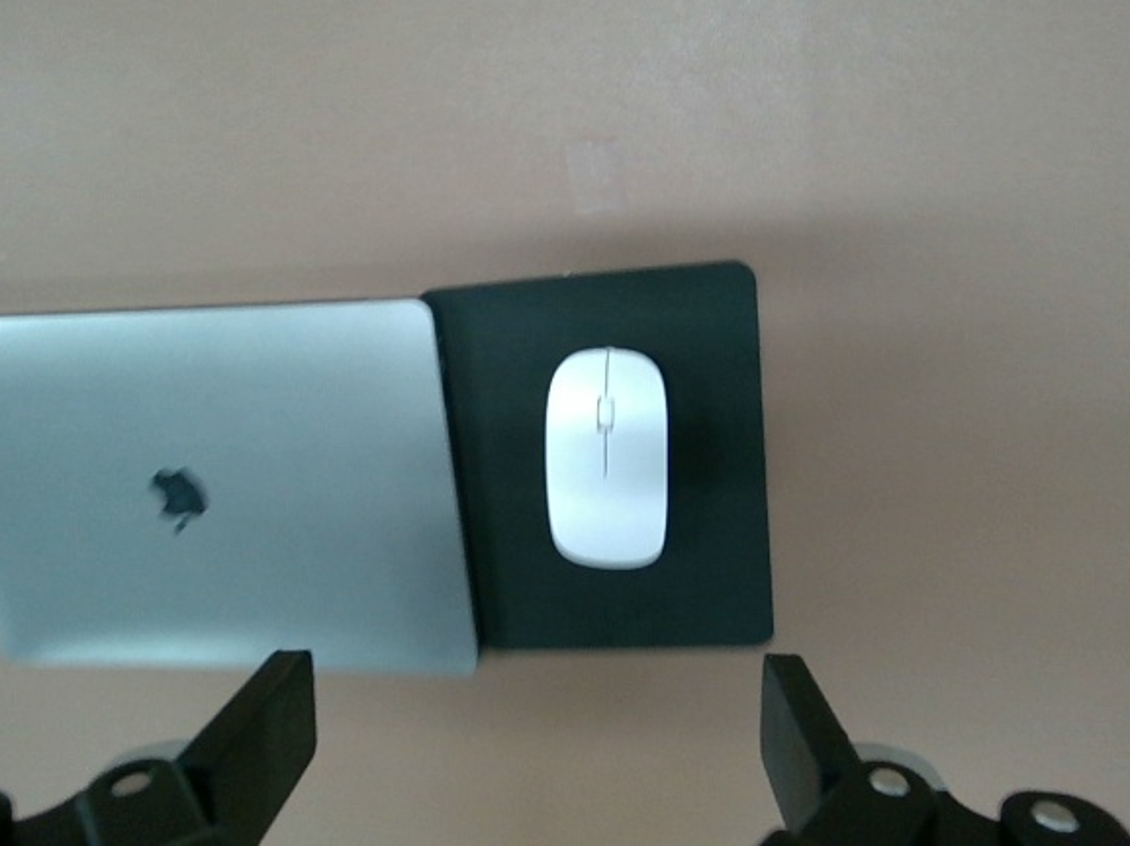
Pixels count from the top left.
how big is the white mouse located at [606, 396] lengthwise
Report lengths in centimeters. 11.2
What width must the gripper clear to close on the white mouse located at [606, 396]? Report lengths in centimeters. 5.8
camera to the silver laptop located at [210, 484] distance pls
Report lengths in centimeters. 39.7
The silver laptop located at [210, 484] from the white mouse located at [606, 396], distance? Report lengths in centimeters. 21.6
